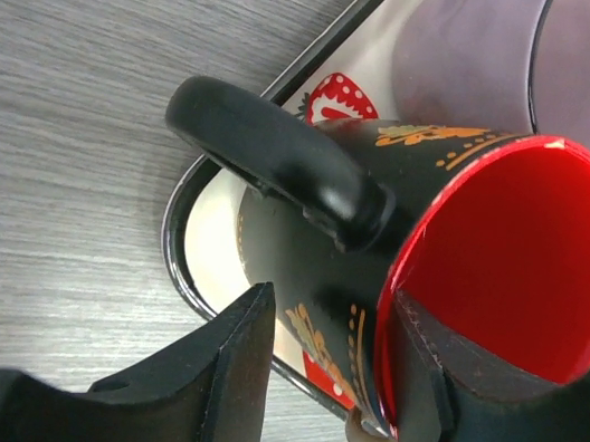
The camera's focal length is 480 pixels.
Tell me how far into the scene pixel (319,301) sits, measured from the camera. (Unit: cm)

14.0

Work out how far pixel (138,333) is from the camera's viewpoint. (Unit: cm)

21.1

Depth of pixel (462,36) from the viewer? (Unit: cm)

18.2

I'm trying to tell which is farther from the camera, pixel (196,11) or pixel (449,413).

pixel (196,11)

Which is closer to the camera if you compare pixel (507,268) and pixel (421,286)?

pixel (507,268)

How far is pixel (196,11) to pixel (507,268)? (Unit: cm)

15.5

